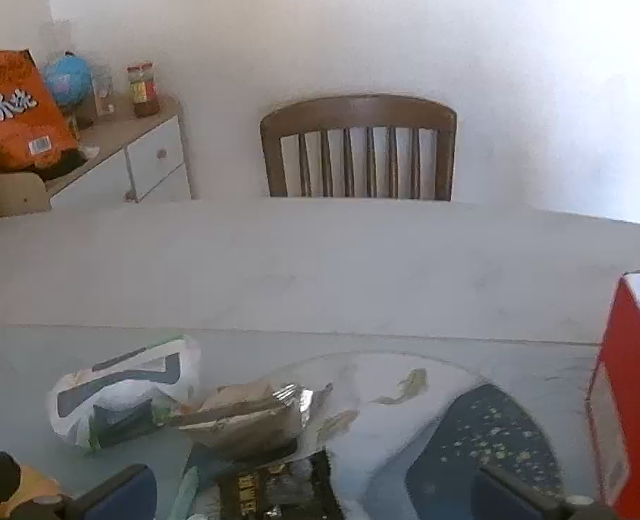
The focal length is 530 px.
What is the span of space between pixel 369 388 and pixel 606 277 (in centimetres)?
30.7

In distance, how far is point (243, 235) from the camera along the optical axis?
627mm

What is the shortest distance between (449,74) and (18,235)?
984mm

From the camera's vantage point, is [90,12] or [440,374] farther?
[90,12]

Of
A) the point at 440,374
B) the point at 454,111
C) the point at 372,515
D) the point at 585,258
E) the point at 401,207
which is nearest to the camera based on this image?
the point at 372,515

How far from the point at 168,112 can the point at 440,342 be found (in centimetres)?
107.2

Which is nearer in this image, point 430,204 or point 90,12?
point 430,204

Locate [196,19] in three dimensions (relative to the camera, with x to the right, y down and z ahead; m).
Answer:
(-0.302, -0.613, 1.210)

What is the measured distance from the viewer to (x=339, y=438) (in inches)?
13.35

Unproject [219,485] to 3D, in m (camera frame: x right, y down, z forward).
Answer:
(-0.059, 0.131, 0.287)

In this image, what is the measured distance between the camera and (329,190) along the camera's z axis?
1.296m

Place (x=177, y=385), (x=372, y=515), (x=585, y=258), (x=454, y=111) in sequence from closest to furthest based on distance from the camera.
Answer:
1. (x=372, y=515)
2. (x=177, y=385)
3. (x=585, y=258)
4. (x=454, y=111)

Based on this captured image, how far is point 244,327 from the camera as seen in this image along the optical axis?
0.463 m

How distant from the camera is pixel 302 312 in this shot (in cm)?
47.6

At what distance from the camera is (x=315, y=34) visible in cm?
119.6

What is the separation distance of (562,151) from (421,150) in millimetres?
364

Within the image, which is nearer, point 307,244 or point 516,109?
point 307,244

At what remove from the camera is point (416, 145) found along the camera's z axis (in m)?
1.239

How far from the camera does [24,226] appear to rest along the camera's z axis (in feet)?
2.460

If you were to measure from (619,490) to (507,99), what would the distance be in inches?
44.12

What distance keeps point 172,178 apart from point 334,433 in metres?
1.073

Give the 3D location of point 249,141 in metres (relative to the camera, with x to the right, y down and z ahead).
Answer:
(-0.180, -0.312, 1.347)

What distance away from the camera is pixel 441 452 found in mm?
322
